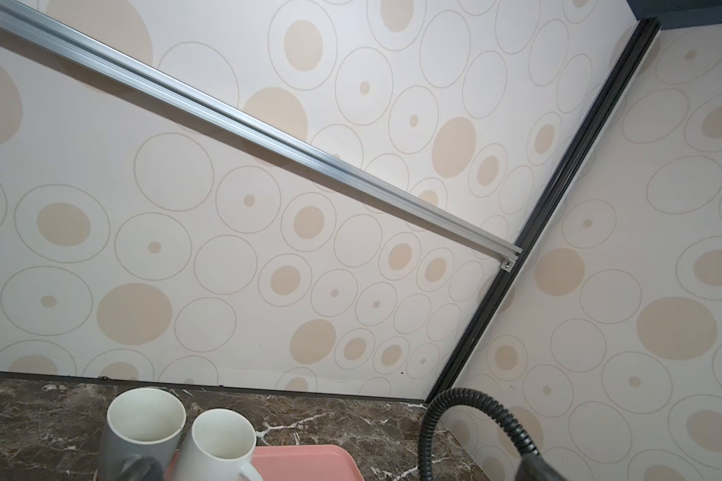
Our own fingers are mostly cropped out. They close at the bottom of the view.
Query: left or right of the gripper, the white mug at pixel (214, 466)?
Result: Left, judging by the image.
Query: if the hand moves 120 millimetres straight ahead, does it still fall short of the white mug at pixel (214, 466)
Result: Yes
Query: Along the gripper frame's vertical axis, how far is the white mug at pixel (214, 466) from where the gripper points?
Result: You'd move 271 millimetres down.
